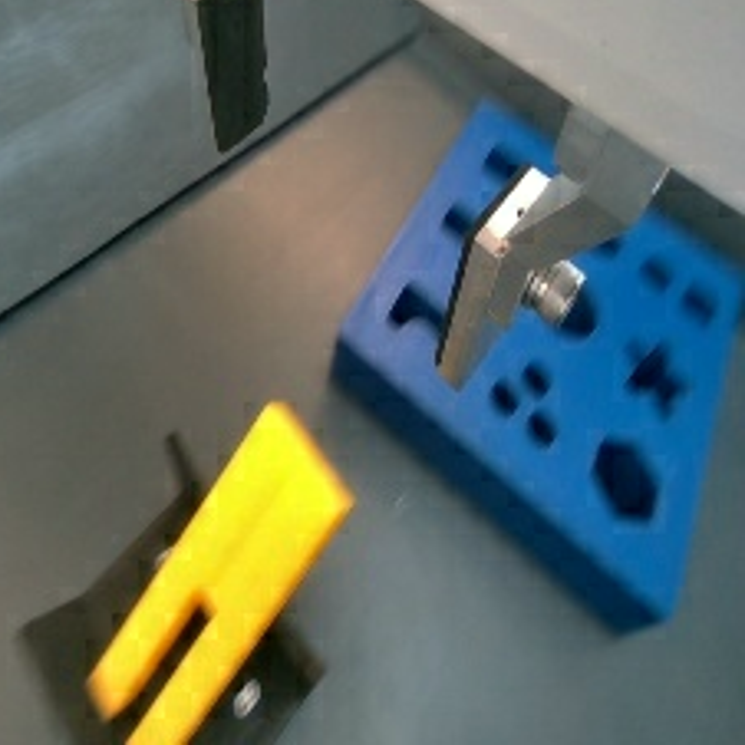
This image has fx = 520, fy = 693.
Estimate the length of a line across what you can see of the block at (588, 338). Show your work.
True size ≈ 24.1 cm
Opposite edges: (479, 502), (666, 222)
Apparent size = sqrt((666 - 479)^2 + (502 - 222)^2) = 337 px
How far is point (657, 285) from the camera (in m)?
0.398
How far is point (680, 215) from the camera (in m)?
0.444
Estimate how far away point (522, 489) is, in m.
0.308
